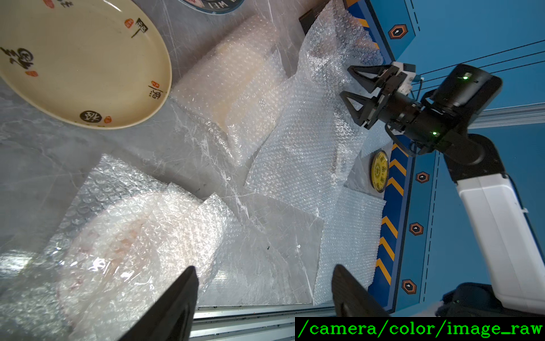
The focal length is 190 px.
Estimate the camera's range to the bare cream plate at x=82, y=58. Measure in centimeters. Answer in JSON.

{"value_cm": 21.0}

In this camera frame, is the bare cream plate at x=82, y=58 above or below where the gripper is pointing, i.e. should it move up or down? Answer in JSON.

{"value": "up"}

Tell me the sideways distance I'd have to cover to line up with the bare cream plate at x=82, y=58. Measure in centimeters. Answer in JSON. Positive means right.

{"right_cm": -20.3}

